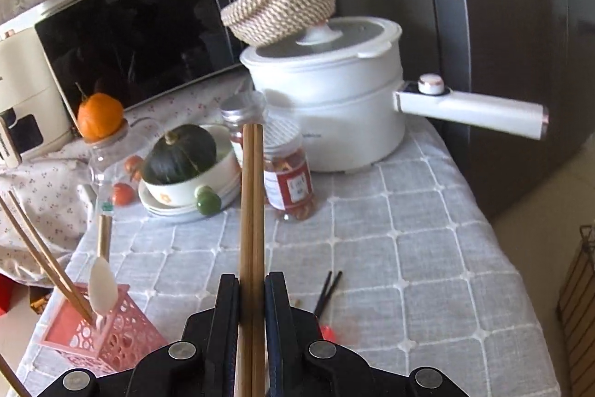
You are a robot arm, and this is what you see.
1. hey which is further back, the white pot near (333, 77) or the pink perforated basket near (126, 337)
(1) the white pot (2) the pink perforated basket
1
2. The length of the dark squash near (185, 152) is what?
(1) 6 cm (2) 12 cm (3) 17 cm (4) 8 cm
2
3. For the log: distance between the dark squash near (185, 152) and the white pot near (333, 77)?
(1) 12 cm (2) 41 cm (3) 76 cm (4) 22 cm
4
